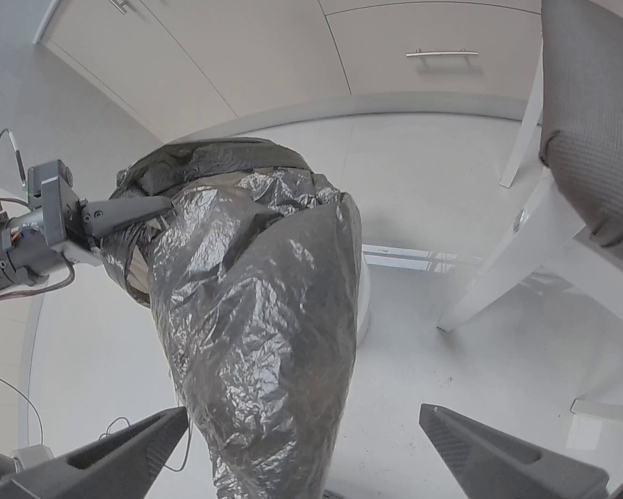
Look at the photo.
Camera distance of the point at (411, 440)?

about 34.7 centimeters

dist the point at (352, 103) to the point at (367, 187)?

about 28.2 centimeters

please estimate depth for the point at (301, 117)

about 77.6 centimeters

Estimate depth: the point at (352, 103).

about 66.7 centimeters

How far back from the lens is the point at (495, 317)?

about 39.0 centimeters

